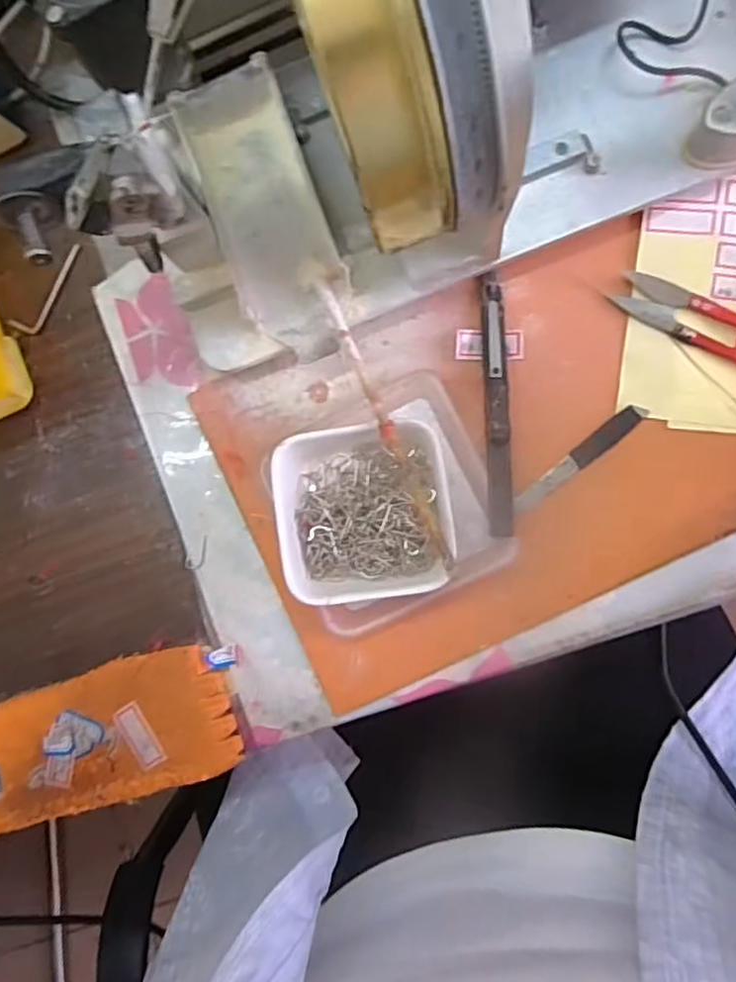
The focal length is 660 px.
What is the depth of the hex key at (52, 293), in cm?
37.8
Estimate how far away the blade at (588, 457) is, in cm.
32.6
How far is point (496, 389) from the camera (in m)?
0.322
